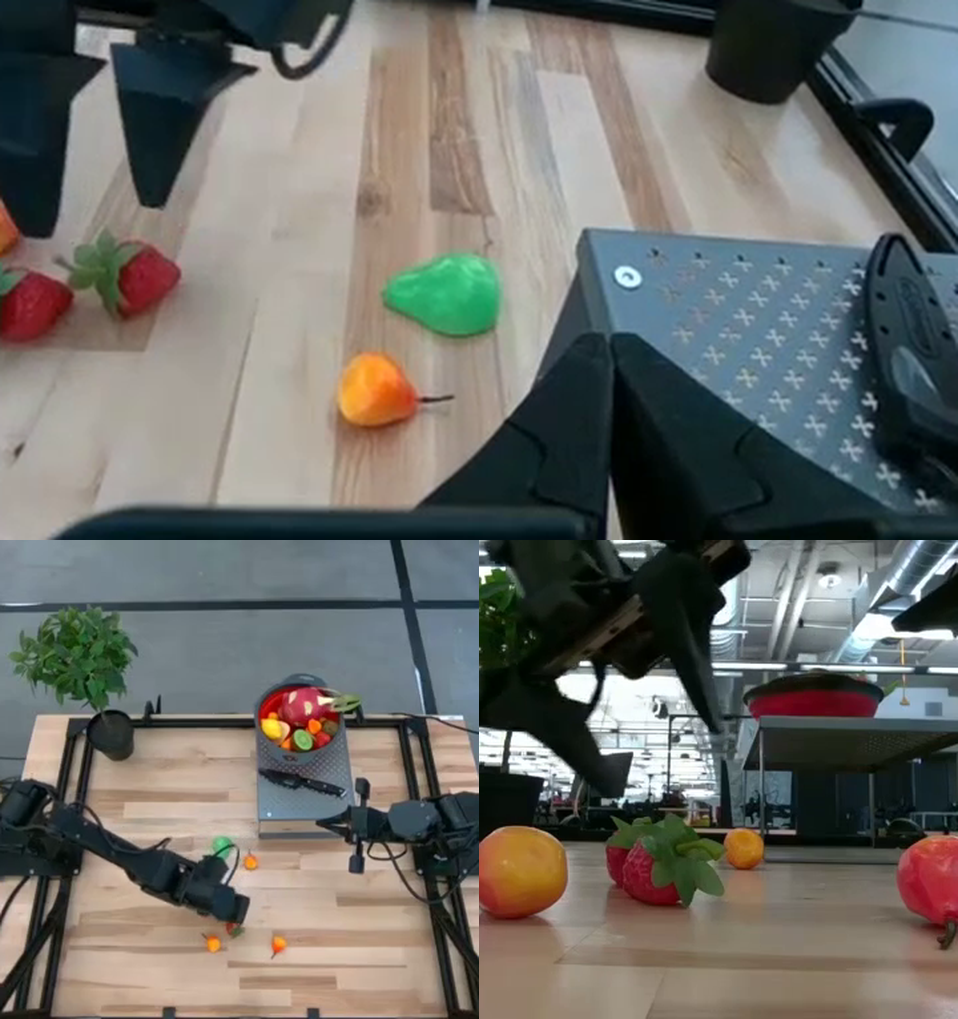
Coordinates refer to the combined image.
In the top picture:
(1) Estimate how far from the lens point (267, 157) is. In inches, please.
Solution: 17.9 inches.
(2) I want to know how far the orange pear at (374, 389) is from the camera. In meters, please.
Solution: 0.321 meters.
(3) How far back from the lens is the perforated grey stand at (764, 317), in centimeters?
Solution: 22.9 centimeters.
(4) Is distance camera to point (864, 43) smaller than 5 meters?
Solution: Yes.
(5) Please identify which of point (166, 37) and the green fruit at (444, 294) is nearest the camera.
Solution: Point (166, 37).
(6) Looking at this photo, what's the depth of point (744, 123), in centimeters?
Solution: 58.5 centimeters.
